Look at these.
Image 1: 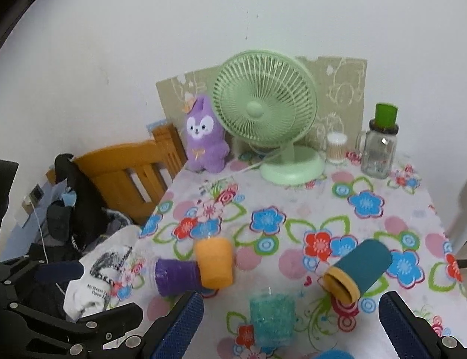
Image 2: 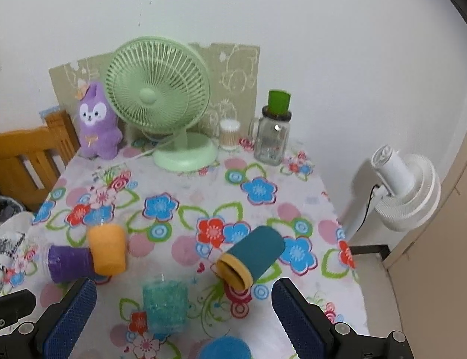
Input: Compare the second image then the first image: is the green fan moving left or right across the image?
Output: Right.
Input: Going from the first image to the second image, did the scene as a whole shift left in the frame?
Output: Yes.
